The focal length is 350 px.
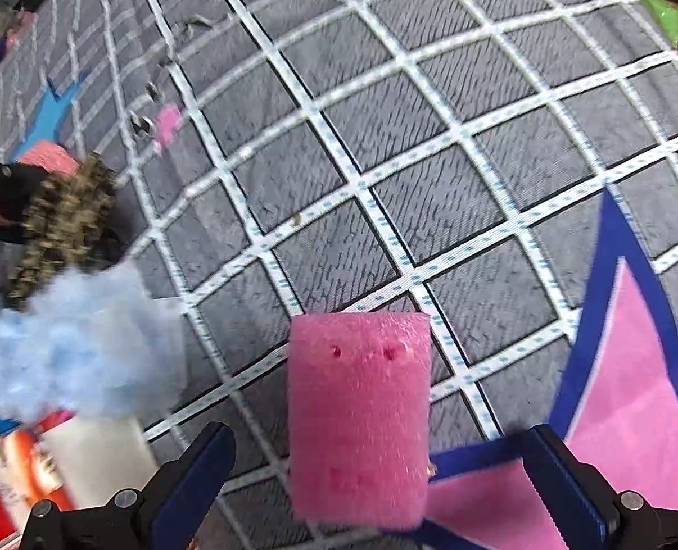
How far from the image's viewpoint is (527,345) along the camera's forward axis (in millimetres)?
104

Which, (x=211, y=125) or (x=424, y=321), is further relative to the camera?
(x=211, y=125)

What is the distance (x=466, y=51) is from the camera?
11.1 cm

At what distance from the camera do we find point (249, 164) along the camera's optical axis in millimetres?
130

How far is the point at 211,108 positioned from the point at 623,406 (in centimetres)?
21.0

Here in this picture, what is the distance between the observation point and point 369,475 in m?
0.09

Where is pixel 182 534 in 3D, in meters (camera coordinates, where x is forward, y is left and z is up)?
(0.062, 0.042, -0.062)

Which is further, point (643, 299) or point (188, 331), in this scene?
point (188, 331)

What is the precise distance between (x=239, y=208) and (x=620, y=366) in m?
0.16

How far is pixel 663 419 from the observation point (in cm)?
8.4

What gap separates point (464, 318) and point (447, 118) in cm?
7.3

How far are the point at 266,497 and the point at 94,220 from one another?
0.13 m

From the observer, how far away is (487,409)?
0.349 feet

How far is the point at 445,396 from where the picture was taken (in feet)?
0.36

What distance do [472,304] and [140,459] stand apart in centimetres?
16.6

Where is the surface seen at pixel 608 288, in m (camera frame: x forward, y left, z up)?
(0.097, -0.095, -0.001)

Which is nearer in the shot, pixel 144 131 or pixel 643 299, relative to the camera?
pixel 643 299

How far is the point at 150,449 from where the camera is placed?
0.14 metres

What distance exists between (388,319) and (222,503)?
0.12m

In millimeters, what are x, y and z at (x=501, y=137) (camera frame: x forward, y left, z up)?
(109, -56, 52)

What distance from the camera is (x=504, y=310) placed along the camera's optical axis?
107mm
